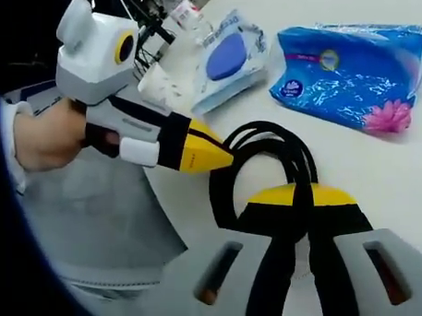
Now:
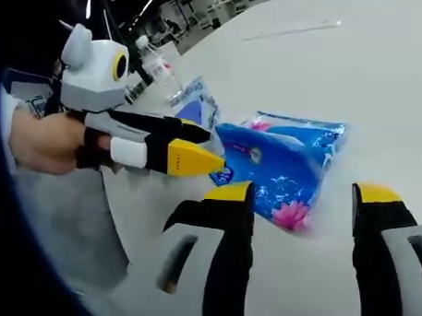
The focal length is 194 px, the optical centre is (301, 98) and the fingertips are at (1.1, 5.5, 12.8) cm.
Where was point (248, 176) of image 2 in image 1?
[322, 84]
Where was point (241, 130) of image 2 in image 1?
[312, 32]
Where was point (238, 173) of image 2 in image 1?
[308, 85]
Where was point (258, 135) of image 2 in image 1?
[332, 35]
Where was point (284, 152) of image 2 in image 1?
[367, 48]
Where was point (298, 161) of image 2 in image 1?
[384, 56]
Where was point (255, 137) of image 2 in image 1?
[329, 38]
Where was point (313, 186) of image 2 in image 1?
[406, 81]
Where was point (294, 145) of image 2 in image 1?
[376, 40]
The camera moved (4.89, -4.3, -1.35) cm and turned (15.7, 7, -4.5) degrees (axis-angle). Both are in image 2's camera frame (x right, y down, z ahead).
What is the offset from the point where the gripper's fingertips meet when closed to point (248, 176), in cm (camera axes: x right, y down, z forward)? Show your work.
Same point in image 1: (322, 84)
Lens distortion: too large to triangulate
Depth by eye ≈ 17.5 cm
Right of the camera ≈ -5.2 cm
Down from the camera ≈ 7.6 cm
Offset = (right, down, depth) - fingertips = (-5.2, 7.6, 17.5) - (1.1, 5.5, 12.8) = (-6.3, 2.1, 4.7) cm
Between the fingers? no
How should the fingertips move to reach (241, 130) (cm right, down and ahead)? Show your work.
Same point in image 1: (312, 32)
Lens distortion: small
Corrected for the turn = (312, 32) rotated by (-15.7, -7, 4.5) degrees = (291, 88)
Parallax in x = 291 - 241 = 50 px
Pixels from centre = 291 - 301 = -10 px
Depth = (focal length · move right - pixels from centre · move ahead) / parallax = (194 · 4.89 - (-10) · (-1.35)) / 50 = (948.66 - 13.5) / 50 = 935.16 / 50 = 18.7 cm
Right of the camera ≈ -6.0 cm
Down from the camera ≈ 3.2 cm
Offset = (right, down, depth) - fingertips = (-6.0, 3.2, 18.7) - (1.1, 5.5, 12.8) = (-7.1, -2.3, 5.9) cm
Between the fingers? no
